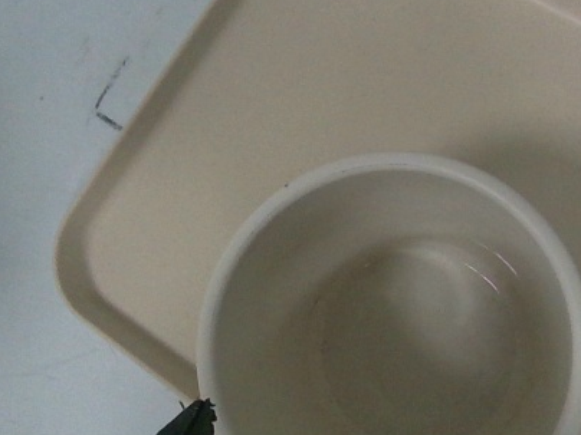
The straight-line distance between the gripper tips and the mug is 4.5 inches.
